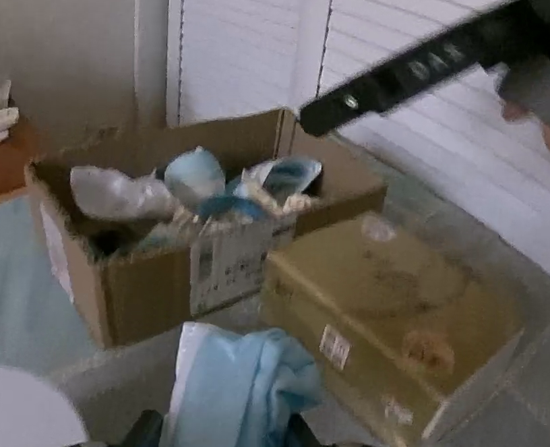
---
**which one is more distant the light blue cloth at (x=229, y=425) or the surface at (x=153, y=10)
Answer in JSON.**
{"result": "surface at (x=153, y=10)"}

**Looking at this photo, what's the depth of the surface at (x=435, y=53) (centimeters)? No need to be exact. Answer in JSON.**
{"result_cm": 19}

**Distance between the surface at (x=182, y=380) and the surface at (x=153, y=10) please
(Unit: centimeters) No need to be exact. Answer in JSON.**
{"result_cm": 94}

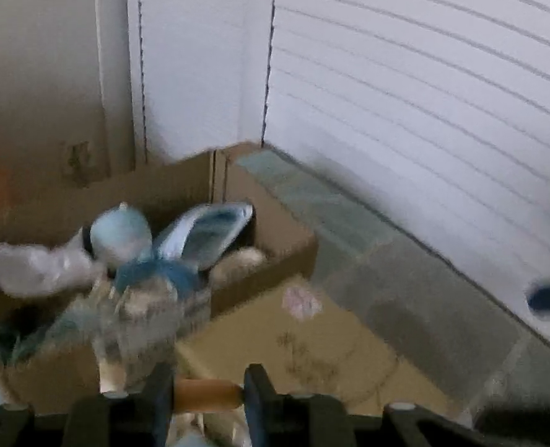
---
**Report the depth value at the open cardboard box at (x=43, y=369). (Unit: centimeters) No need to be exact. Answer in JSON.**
{"result_cm": 21}

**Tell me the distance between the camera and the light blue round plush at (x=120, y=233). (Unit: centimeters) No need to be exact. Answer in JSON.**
{"result_cm": 31}

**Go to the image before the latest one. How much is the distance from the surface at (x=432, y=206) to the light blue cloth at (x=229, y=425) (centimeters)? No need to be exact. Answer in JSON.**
{"result_cm": 38}

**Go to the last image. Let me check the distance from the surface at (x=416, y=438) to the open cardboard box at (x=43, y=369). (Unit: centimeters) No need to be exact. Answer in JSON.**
{"result_cm": 20}

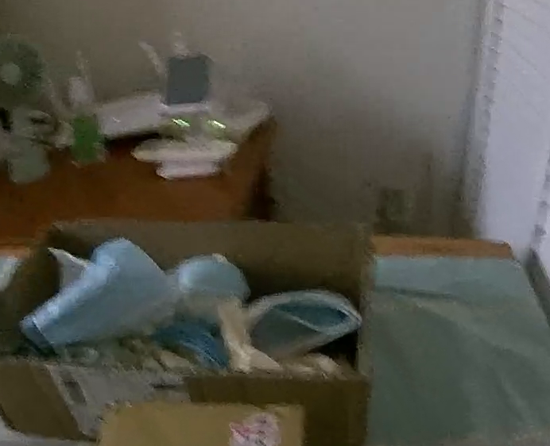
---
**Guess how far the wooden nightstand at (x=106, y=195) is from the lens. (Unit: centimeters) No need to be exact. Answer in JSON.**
{"result_cm": 74}

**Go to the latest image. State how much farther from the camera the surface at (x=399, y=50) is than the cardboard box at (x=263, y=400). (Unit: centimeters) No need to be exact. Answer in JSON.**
{"result_cm": 65}

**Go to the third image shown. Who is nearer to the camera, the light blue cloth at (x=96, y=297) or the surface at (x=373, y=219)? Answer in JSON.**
{"result": "light blue cloth at (x=96, y=297)"}

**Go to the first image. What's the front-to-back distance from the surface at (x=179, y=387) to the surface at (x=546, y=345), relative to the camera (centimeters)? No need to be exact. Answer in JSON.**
{"result_cm": 20}

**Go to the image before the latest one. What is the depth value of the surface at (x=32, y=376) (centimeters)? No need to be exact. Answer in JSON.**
{"result_cm": 20}

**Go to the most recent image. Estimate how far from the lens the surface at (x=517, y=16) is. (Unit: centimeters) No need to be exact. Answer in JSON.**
{"result_cm": 69}

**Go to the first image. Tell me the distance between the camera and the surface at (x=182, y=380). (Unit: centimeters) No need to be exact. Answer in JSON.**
{"result_cm": 14}

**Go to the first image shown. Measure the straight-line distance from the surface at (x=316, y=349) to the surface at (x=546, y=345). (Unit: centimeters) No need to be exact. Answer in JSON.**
{"result_cm": 19}

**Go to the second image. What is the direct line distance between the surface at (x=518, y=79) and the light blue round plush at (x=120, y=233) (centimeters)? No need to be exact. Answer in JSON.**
{"result_cm": 32}

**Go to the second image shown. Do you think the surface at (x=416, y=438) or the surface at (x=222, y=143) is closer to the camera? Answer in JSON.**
{"result": "surface at (x=416, y=438)"}

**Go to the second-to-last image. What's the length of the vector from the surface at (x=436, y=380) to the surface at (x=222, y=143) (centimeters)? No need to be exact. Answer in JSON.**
{"result_cm": 53}

